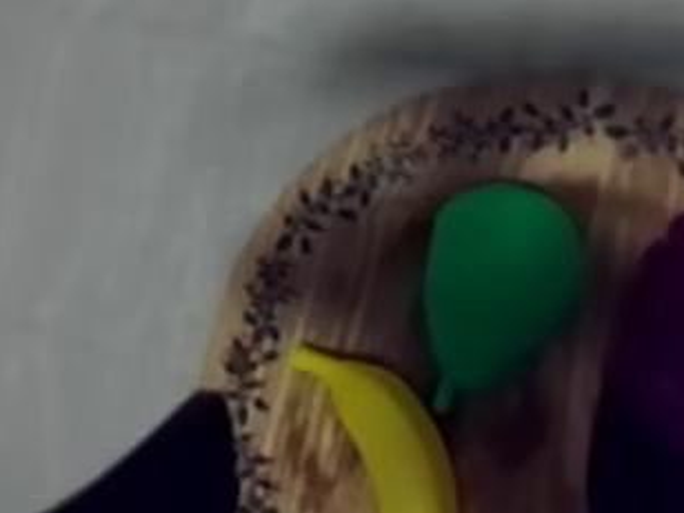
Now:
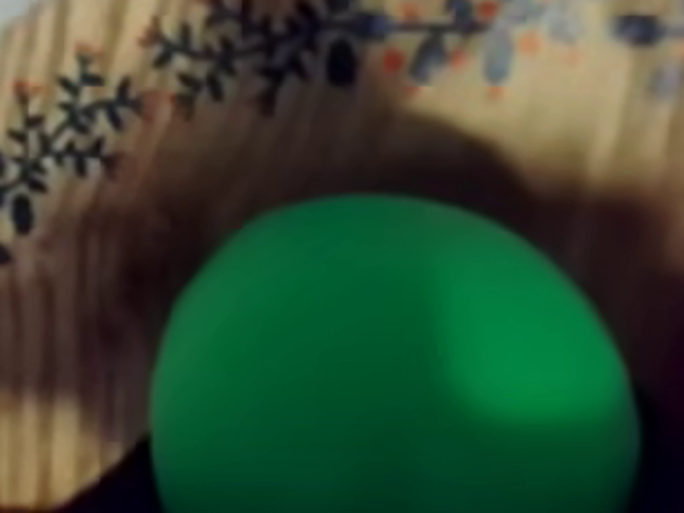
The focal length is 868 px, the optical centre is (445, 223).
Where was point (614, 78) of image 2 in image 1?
[608, 151]
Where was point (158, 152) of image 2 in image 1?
[429, 174]
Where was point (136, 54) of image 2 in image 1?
[425, 135]
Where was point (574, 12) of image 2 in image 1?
[591, 125]
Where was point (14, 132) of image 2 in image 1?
[367, 162]
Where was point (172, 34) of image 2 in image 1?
[439, 128]
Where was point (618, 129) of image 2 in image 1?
[610, 172]
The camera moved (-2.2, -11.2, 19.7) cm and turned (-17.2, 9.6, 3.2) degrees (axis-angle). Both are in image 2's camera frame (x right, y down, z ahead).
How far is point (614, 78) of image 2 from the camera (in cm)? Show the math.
Match in image 1: (608, 151)
Lens distortion: small
With the camera's turn undone = (608, 151) rotated by (17.2, -9.6, -3.2) degrees = (454, -129)
Disparity in y = -129 - 78 = -207 px
Pixels from centre = -129 - 223 = -352 px
Depth = (focal length * move down - pixels from centre * move ahead) / disparity = (868 * (-11.2) - (-352) * 19.7) / (-207) = (-9721.6 - (-6934.4)) / (-207) = -2787.2 / (-207) = 13.5 cm
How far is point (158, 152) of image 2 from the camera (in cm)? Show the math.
Match in image 1: (429, 174)
Lens distortion: too large to triangulate
Depth ≈ 13.8 cm
